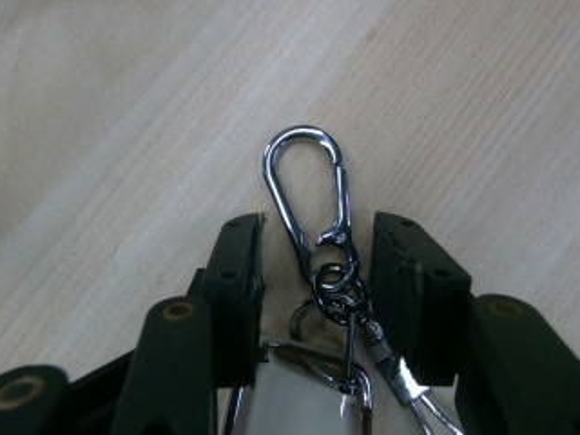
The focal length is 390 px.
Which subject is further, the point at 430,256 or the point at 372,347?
the point at 372,347

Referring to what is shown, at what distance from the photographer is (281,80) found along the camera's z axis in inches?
4.44

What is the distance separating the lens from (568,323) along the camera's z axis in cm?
11.4

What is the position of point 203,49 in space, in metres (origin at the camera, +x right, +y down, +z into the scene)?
(-0.025, -0.048, 0.113)

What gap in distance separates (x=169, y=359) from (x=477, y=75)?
0.359ft

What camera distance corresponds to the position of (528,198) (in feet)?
0.37

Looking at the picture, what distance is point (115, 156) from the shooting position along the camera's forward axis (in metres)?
0.11

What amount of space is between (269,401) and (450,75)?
4.08 inches

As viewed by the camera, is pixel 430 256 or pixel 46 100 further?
pixel 46 100

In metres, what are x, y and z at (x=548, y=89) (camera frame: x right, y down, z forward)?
(0.074, -0.037, 0.113)

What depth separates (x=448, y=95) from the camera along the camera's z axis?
113 millimetres

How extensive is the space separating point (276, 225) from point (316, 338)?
3.5cm

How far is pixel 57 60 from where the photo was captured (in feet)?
0.37

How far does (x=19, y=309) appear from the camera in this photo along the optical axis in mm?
114

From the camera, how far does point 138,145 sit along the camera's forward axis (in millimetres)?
113

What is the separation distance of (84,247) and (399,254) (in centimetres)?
8.9
